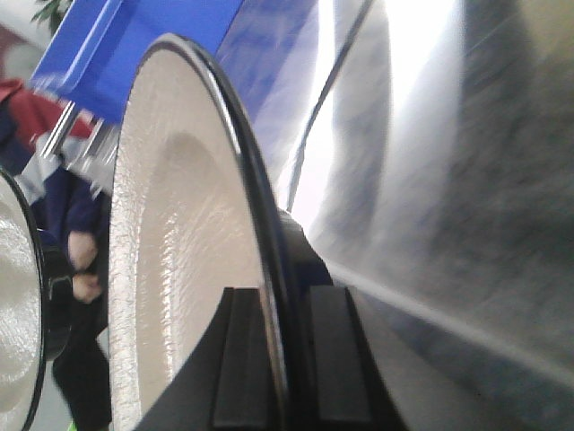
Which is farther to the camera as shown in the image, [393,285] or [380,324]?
[393,285]

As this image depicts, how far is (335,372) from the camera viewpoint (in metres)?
0.078

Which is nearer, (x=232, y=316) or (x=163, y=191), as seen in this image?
(x=232, y=316)

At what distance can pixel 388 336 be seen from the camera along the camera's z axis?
0.289 ft

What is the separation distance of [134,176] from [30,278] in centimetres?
13.6

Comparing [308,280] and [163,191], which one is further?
[163,191]

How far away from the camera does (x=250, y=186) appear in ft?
0.328

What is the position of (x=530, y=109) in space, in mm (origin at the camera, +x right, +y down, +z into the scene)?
(168, -64, 306)

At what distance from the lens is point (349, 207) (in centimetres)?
38.7

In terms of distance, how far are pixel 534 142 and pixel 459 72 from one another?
96mm

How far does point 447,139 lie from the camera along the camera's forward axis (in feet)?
1.130

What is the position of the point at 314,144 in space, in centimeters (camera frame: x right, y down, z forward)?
(2.9, -6.0, 45.5)

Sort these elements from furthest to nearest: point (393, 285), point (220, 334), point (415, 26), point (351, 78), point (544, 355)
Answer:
point (351, 78), point (415, 26), point (393, 285), point (544, 355), point (220, 334)

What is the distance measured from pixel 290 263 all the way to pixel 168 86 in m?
0.103

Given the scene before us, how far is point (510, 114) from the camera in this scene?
315mm

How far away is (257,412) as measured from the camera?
0.070 meters

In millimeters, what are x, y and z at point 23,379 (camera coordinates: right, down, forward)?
(-181, 122, 307)

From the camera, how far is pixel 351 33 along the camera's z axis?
486 mm

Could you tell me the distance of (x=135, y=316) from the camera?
243 millimetres

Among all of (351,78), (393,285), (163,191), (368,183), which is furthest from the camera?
(351,78)

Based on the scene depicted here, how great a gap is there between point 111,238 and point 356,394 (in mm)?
206

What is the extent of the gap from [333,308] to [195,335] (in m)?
0.132

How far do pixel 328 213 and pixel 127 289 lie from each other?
8.01 inches
